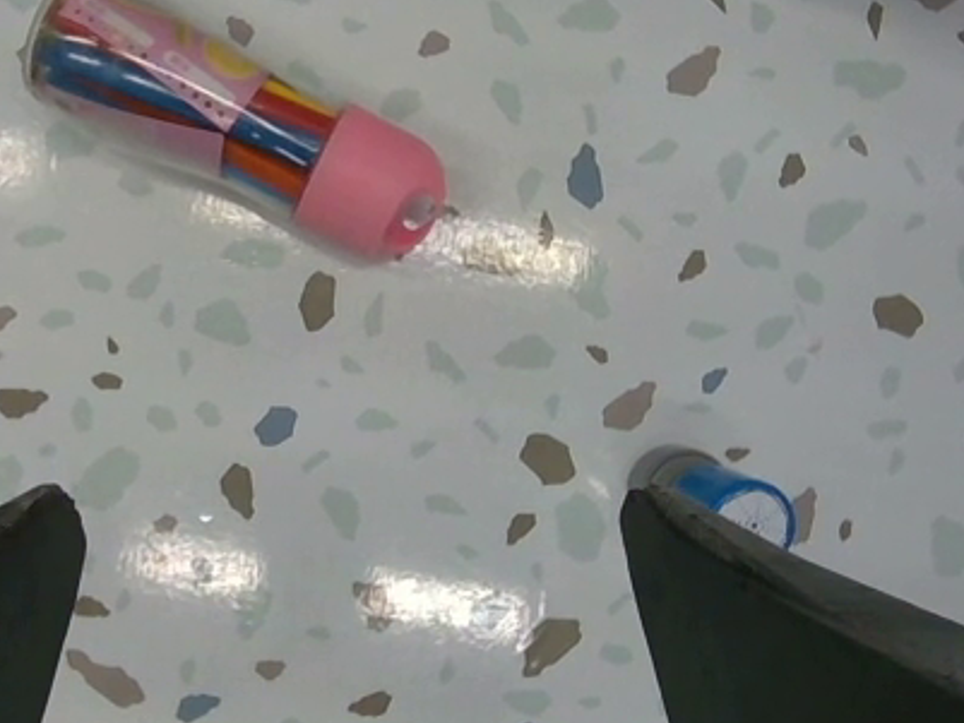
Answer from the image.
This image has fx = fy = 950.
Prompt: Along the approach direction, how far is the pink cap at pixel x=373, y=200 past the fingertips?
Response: 14.5 cm

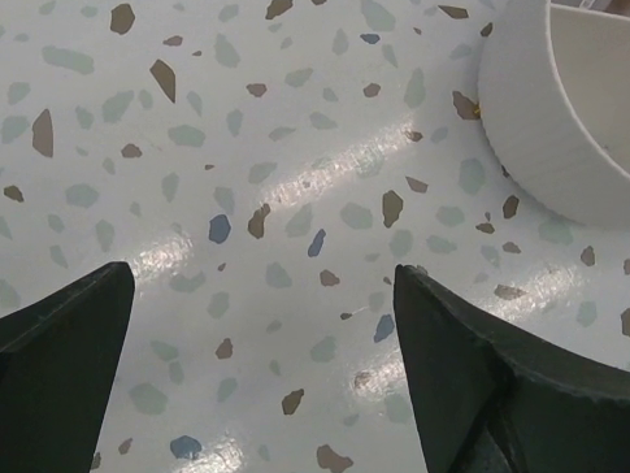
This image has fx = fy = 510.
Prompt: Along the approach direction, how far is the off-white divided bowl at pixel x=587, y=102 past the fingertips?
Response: 11.3 cm

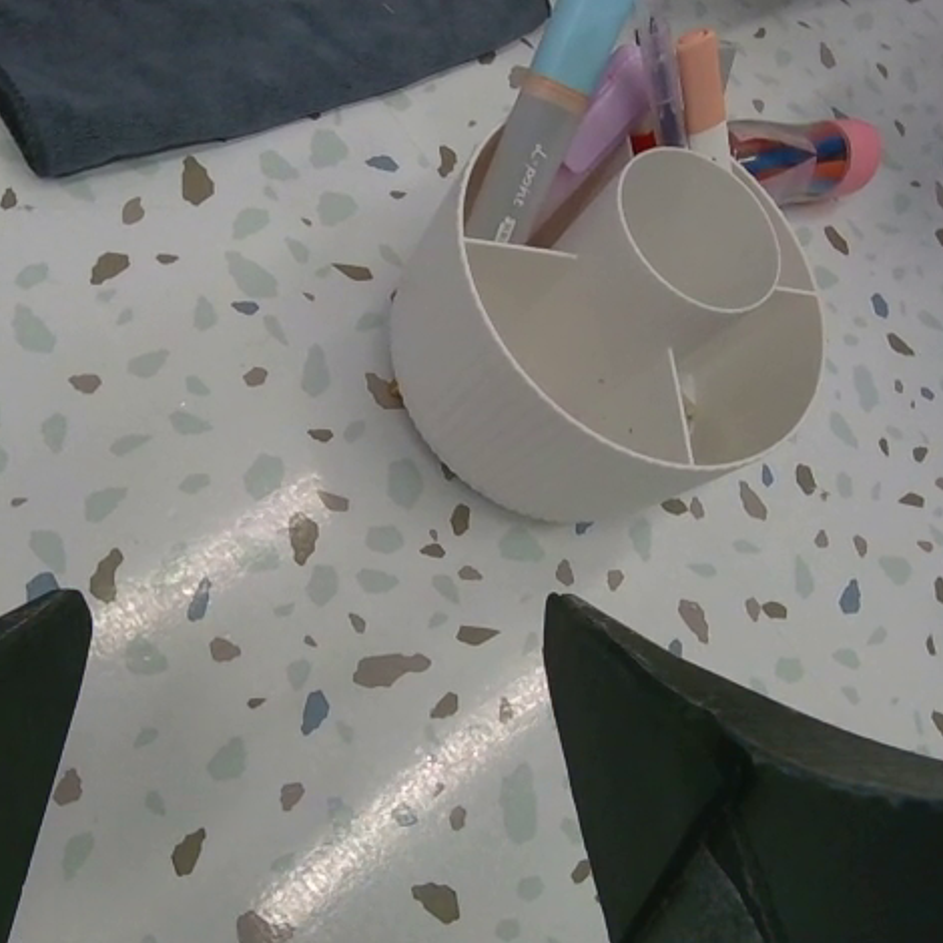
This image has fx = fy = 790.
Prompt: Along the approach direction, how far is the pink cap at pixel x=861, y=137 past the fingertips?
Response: 33.8 cm

